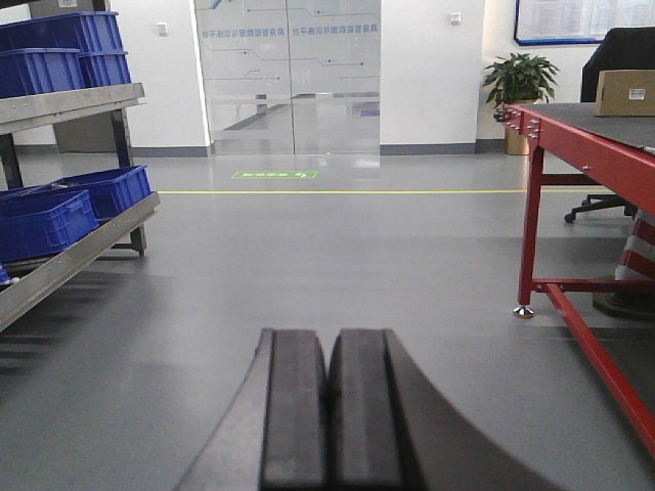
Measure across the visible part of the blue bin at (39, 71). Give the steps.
Physical size ≈ 14.6 cm
Endpoints: (37, 48), (42, 92)
Size in pixels = √((42 - 37)² + (92 - 48)²) = 44 px
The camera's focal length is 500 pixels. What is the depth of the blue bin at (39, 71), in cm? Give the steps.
Distance from the camera = focal length × physical size / size in pixels = 500 × 14.6 / 44 = 165.9 cm
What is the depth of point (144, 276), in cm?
244.8
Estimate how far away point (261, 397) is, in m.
0.094
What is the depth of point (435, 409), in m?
0.089
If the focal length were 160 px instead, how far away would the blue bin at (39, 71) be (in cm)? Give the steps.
Distance from the camera = focal length × physical size / size in pixels = 160 × 14.6 / 44 = 53.1 cm
